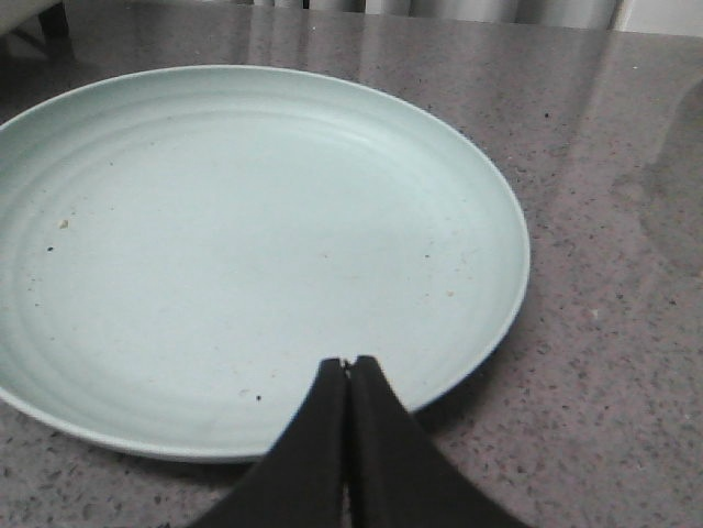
**Question:** How far does the spot at pixel (345, 87) lie from the point of view of this shot? Measure in centimeters.
**Answer:** 28.0 centimetres

**Question:** How far from the camera would you say the spot at pixel (208, 312) is? Measure in centimeters.
**Answer:** 18.6 centimetres

**Question:** between the spot at pixel (420, 359) and the spot at pixel (543, 480) which is further from camera
**Answer:** The spot at pixel (420, 359)

**Question:** depth check: the spot at pixel (181, 173) vs the spot at pixel (387, 433), which is farther
**Answer:** The spot at pixel (181, 173)

**Question:** What depth does the camera see the spot at pixel (176, 97) at? Measure in centimeters.
**Answer:** 26.7 centimetres

